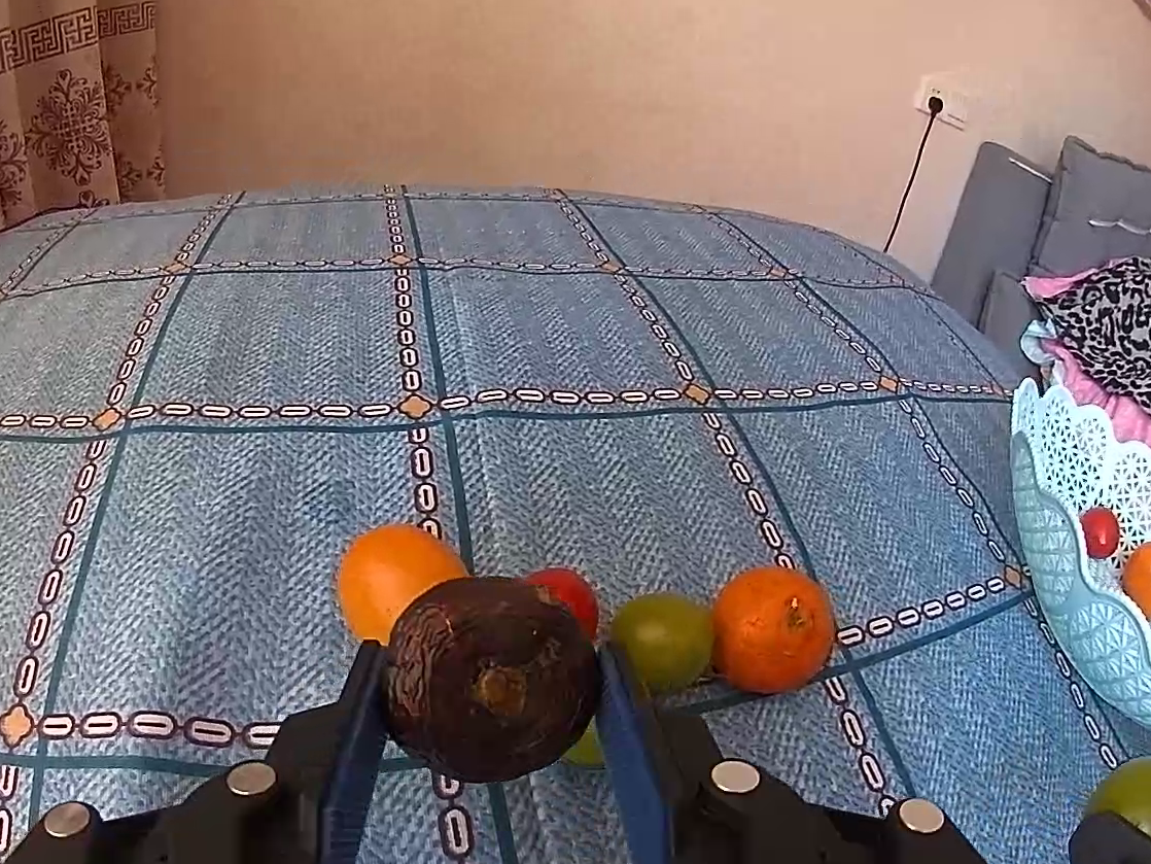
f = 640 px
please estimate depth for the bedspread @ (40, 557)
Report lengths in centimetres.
17.5 centimetres
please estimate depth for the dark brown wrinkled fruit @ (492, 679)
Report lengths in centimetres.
10.5 centimetres
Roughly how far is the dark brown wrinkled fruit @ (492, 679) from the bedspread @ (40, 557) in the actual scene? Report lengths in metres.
0.167 metres
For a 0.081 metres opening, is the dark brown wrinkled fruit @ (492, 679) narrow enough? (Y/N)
Y
